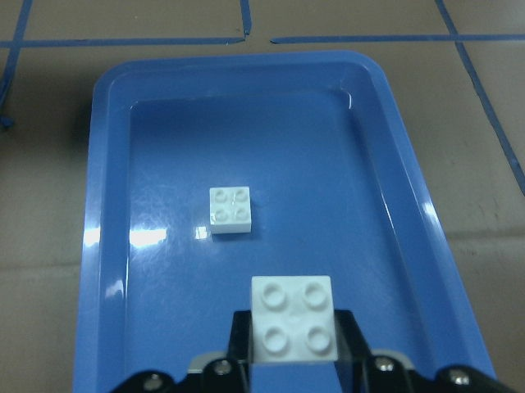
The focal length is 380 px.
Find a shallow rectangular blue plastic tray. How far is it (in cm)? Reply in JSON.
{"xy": [303, 128], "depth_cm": 36.3}
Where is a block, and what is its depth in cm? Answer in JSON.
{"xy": [292, 306], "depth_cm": 14.6}
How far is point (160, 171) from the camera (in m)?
0.33
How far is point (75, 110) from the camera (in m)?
0.36
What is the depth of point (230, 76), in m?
0.36
